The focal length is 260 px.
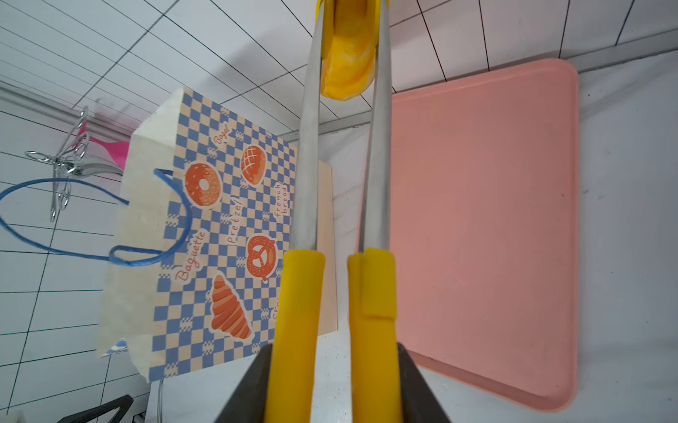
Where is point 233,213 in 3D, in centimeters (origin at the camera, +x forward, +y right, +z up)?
(32.0, -12.9, -0.2)

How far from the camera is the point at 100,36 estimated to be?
39.6 centimetres

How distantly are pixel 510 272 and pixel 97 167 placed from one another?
82.8cm

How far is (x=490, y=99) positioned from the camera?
364 millimetres

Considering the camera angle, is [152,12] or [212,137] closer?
[212,137]

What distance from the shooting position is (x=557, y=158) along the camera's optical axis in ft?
1.029

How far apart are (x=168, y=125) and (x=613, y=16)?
49.7cm

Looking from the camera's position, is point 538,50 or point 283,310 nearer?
point 283,310

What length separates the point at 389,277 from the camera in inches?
2.86

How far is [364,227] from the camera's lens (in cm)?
7.8

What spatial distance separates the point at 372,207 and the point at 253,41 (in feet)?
1.289

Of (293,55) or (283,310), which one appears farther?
(293,55)

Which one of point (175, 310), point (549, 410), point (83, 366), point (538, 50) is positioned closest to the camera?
point (175, 310)

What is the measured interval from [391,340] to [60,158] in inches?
31.17

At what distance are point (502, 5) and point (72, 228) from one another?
0.969m

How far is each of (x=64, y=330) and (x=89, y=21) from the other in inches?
26.73

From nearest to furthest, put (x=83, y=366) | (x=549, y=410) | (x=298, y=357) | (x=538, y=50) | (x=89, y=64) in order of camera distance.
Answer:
(x=298, y=357), (x=549, y=410), (x=538, y=50), (x=89, y=64), (x=83, y=366)

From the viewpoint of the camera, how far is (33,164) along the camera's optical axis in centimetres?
60.4

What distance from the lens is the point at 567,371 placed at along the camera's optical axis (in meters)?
0.280

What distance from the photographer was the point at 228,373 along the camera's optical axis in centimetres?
56.9

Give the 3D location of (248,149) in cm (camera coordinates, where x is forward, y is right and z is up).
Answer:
(35.3, -12.3, 7.8)

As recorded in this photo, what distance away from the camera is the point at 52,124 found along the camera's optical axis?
2.082 feet

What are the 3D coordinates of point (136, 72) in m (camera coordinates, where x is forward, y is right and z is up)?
(0.474, -0.374, 0.240)
